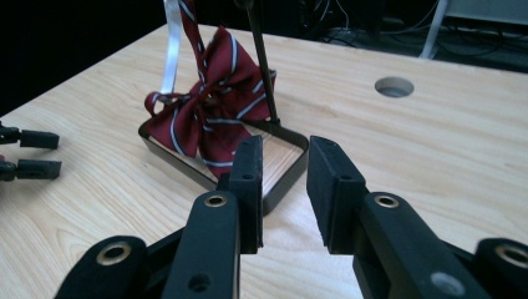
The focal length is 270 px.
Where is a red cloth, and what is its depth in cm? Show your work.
Location: (197, 123)
Opposite edges: (162, 144), (236, 42)
Span in pixels = √((236 - 162)² + (144 - 42)²) = 126 px
True span ≈ 12.4 cm
Distance from the camera = focal length × true span / span in pixels = 270 × 12.4 / 126 = 26.6 cm
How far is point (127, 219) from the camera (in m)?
0.28
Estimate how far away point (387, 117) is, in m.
0.33
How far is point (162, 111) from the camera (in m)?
0.26
